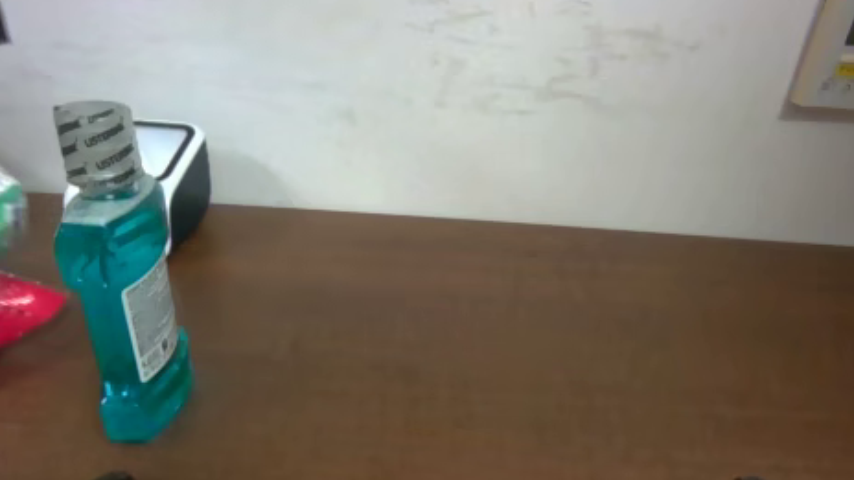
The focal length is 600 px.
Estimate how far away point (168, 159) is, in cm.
52.1
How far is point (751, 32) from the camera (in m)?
0.541
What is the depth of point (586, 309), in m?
0.486
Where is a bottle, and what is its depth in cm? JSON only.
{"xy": [113, 230], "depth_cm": 27.1}
